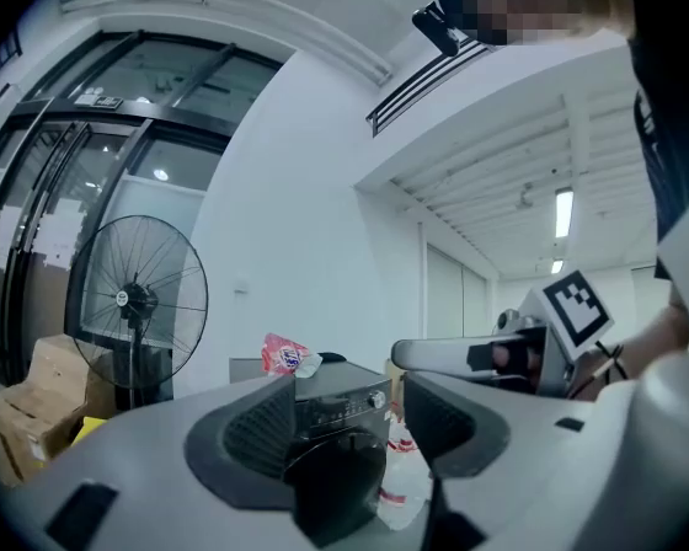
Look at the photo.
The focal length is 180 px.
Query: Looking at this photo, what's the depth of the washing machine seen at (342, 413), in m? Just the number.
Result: 0.527
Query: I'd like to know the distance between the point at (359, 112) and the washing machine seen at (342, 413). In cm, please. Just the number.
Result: 323.2
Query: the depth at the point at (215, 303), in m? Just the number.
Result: 1.028
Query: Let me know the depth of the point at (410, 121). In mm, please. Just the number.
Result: 1263
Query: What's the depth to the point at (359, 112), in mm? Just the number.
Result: 2153
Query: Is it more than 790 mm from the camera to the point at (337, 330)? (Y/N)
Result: Y
